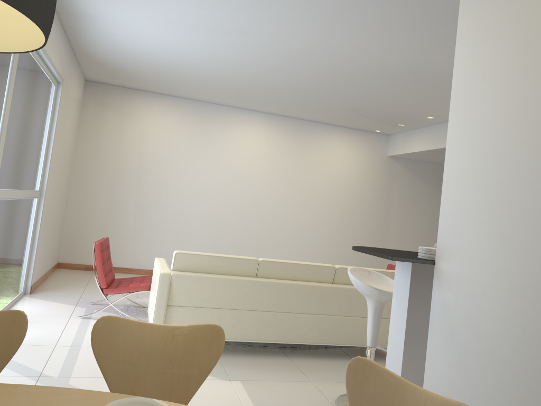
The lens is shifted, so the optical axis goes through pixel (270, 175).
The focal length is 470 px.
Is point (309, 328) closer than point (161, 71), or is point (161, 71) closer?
point (309, 328)

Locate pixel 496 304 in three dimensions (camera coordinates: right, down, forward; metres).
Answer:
(1.03, 0.59, 2.13)

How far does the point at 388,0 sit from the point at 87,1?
288 cm

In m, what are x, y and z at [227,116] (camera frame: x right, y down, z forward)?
(-0.80, -1.09, 8.64)

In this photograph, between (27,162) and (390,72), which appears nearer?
(27,162)

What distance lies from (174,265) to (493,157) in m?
2.84

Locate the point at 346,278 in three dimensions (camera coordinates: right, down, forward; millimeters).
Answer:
(753, 1015, 4611)

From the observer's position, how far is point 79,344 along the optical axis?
413 centimetres

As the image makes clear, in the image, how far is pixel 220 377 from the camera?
3.77 meters

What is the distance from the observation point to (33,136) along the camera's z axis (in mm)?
5020

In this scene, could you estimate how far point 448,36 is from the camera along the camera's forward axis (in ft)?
14.4

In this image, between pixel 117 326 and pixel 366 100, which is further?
pixel 366 100

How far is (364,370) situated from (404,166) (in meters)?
8.38

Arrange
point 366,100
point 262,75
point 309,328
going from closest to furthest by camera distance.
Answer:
point 309,328 < point 262,75 < point 366,100

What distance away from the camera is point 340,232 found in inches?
362

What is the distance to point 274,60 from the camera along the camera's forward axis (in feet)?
18.7

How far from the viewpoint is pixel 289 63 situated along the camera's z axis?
5.76 metres

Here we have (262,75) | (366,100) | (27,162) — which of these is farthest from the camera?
(366,100)

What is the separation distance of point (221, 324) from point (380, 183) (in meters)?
5.99

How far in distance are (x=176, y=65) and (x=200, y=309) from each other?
360 centimetres

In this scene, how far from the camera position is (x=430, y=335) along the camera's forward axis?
8.37 ft

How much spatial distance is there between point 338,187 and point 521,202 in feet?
23.4

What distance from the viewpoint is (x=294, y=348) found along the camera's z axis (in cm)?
484
